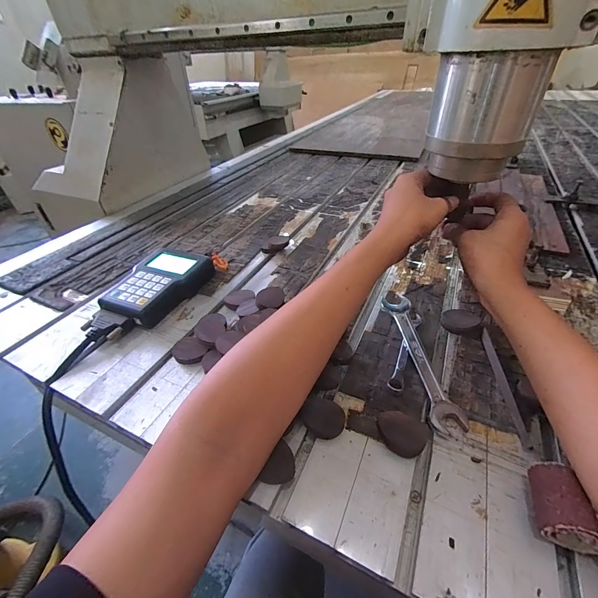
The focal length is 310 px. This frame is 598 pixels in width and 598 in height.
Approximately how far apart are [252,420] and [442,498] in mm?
166

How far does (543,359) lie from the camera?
25.8 centimetres

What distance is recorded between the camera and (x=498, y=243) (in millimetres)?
321

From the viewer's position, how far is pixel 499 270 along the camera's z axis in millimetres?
308

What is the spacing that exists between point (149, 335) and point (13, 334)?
0.19 meters

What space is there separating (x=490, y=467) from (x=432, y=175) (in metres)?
0.30

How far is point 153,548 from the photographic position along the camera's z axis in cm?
18.4

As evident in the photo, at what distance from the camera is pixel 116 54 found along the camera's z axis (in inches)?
25.88

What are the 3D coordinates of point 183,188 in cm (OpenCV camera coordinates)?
(-32.6, -31.2, 86.5)

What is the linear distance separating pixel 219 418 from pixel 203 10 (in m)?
0.69

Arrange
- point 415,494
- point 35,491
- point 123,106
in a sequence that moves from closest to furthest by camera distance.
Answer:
1. point 415,494
2. point 123,106
3. point 35,491

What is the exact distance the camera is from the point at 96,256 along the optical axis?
576 mm

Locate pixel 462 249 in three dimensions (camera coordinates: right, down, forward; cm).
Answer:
(18.3, -5.5, 34.3)

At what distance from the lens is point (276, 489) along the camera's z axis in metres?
0.26

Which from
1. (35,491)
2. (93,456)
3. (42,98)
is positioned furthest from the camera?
(42,98)

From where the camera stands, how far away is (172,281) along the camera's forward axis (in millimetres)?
450

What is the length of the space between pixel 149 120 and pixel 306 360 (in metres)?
0.81

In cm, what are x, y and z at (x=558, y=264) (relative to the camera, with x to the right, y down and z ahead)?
(42.1, -5.6, 49.6)

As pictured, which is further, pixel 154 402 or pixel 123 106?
pixel 123 106

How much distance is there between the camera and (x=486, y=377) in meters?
0.33

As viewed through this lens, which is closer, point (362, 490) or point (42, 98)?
point (362, 490)

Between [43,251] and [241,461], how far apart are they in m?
0.63

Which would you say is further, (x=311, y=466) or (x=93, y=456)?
(x=93, y=456)
